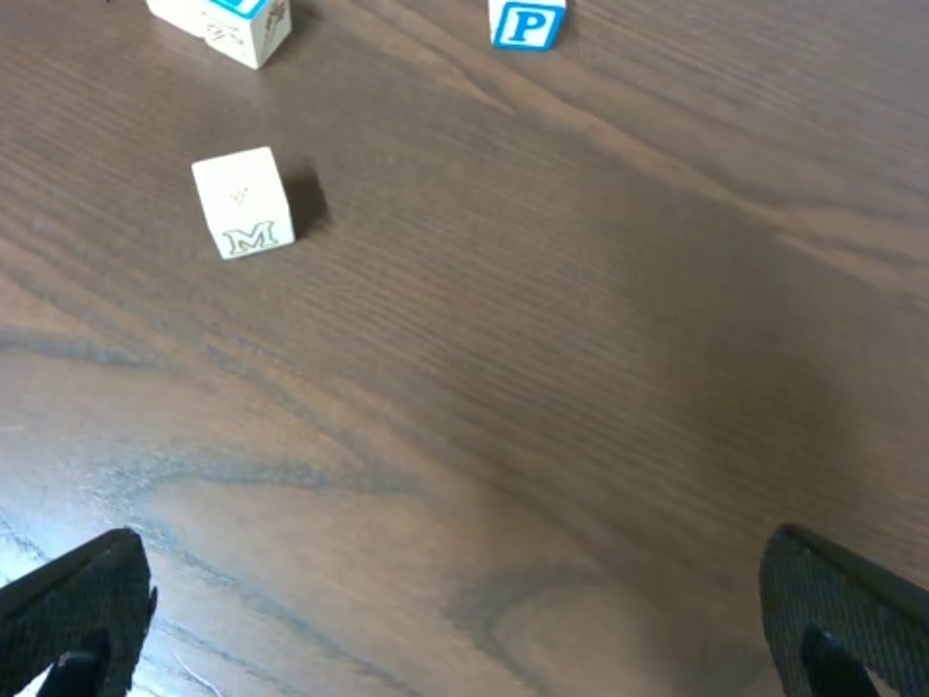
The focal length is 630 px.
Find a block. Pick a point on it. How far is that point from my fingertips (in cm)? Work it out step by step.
Where the fingertips would meet: at (444, 576), depth ≈ 9.5 cm
Block: at (239, 181), depth ≈ 23.9 cm
Ahead = object depth - fingertip depth = 23.9 - 9.5 = 14.4 cm
Right of the fingertips ≈ -7.8 cm
Down from the fingertips ≈ -9.8 cm
Distance = sqrt(ahead^2 + right^2 + down^2) = sqrt(14.4^2 + (-7.8)^2 + (-9.8)^2) = 19.1 cm
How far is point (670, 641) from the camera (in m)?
0.241
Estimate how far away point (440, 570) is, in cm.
23.7
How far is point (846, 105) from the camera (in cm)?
33.5
